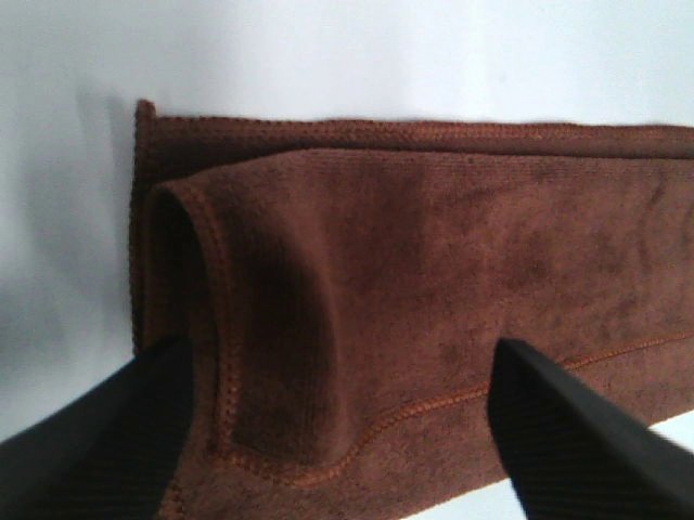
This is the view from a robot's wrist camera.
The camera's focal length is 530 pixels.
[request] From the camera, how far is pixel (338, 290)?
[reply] 160 mm
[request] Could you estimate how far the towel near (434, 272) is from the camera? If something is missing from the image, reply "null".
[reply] 182 mm
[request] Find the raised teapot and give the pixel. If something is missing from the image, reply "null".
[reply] null
